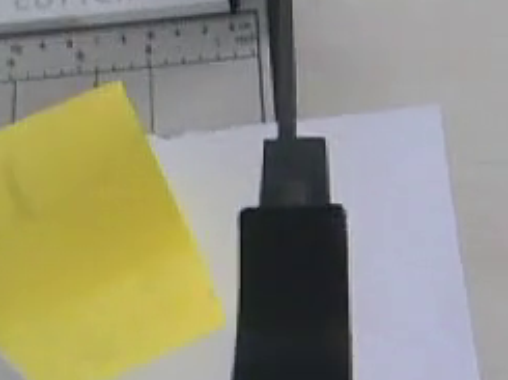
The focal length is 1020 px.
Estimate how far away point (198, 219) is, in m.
0.332
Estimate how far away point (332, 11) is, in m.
0.401
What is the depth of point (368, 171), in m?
0.372
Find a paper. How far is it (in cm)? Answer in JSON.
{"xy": [73, 246], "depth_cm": 26.7}
